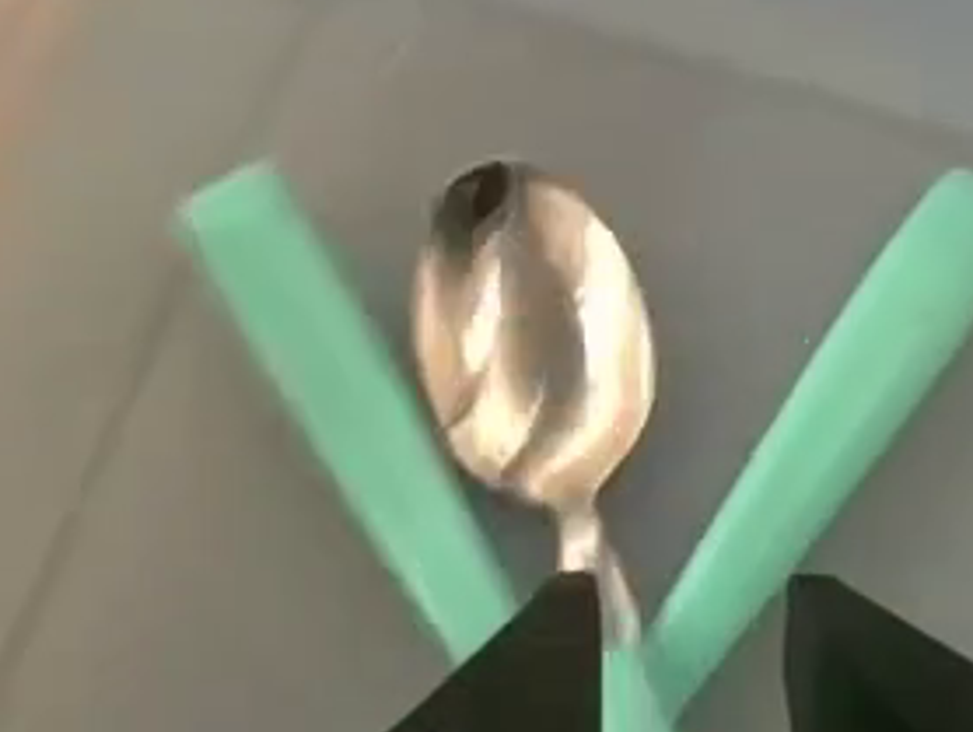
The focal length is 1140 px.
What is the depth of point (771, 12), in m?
0.213
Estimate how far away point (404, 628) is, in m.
0.191
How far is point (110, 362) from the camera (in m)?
0.204
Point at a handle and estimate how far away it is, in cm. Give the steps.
Location: (939, 274)
Edges: (781, 406), (866, 468)
Apparent size = sqrt((866 - 781)^2 + (468 - 406)^2) = 105 px
Physical size ≈ 1.6 cm
Depth = focal length * physical size / apparent size = 1140 * 1.6 / 105 = 17.4 cm
